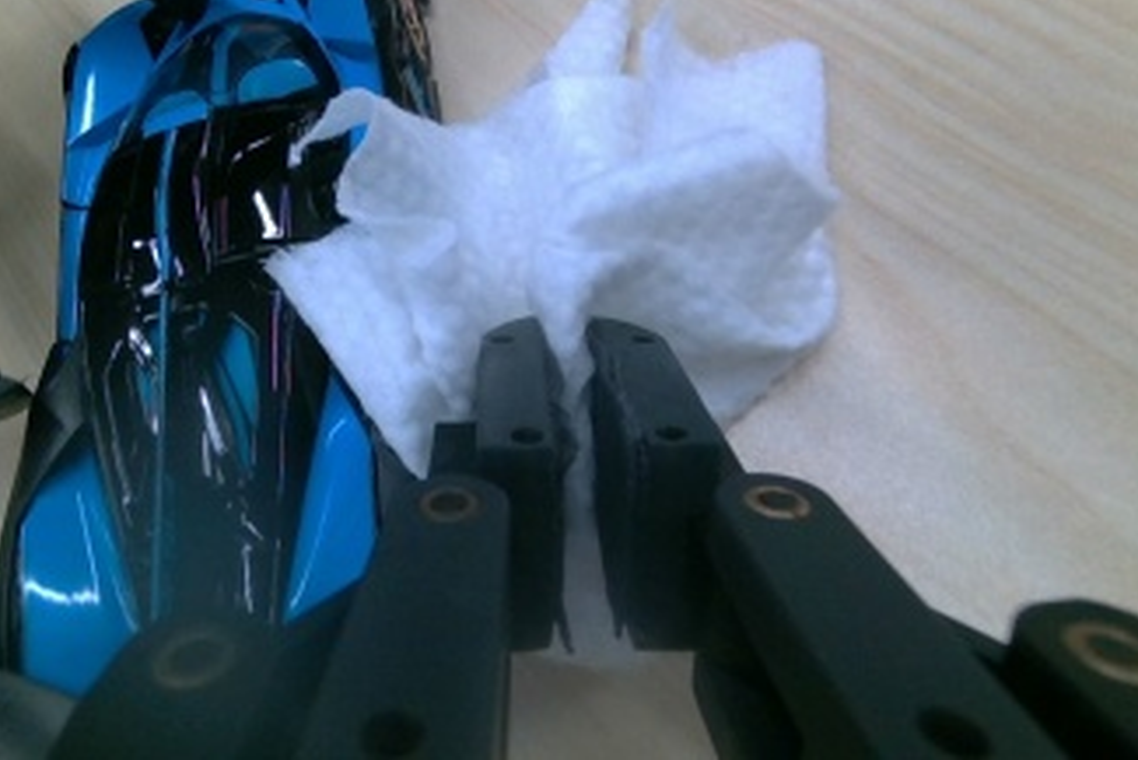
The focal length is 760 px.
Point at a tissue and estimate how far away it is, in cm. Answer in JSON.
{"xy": [628, 201], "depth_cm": 8.9}
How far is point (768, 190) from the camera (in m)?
0.091
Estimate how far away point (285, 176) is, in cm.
10.4
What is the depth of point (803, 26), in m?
0.133
